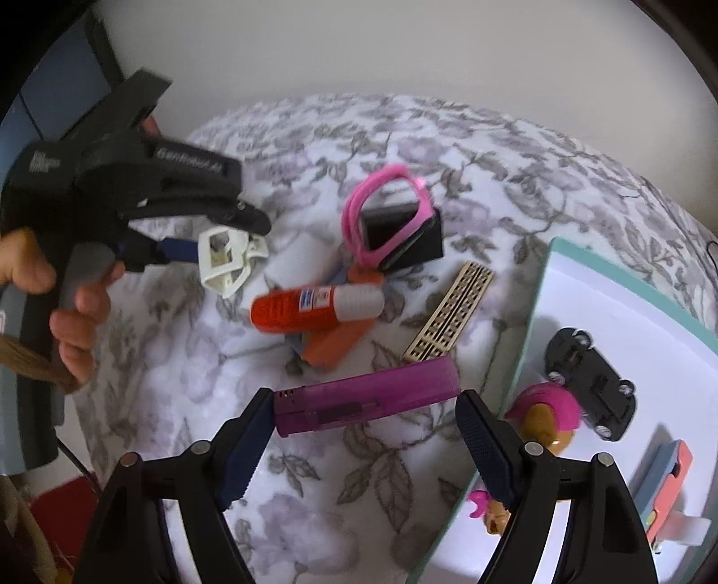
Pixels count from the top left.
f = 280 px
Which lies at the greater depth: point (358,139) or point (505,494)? Point (358,139), I'd say.
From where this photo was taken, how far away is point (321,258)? Approximately 17.9 centimeters.
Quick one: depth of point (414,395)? Point (414,395) sits about 11.2 centimeters away.
